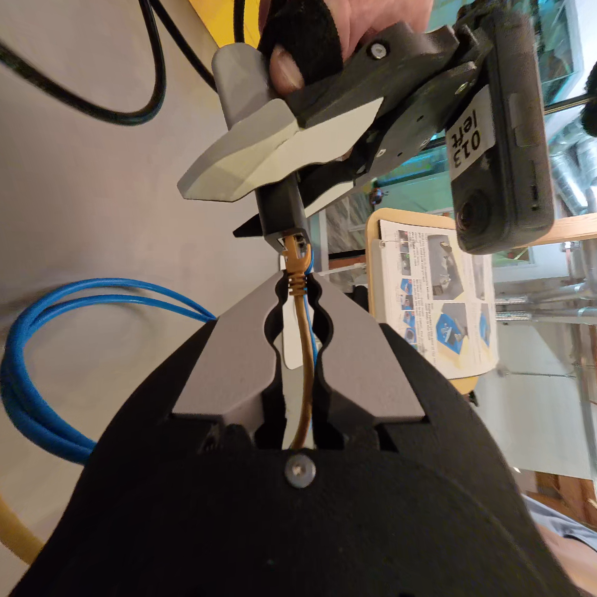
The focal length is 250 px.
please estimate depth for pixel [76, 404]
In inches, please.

6.7 inches

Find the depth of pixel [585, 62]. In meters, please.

2.174 meters

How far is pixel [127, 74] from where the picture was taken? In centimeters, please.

22.3 centimeters

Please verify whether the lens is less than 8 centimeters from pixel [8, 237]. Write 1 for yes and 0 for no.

0

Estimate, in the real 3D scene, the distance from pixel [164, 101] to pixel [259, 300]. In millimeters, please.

280 millimeters

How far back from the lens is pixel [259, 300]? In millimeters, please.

106 millimeters

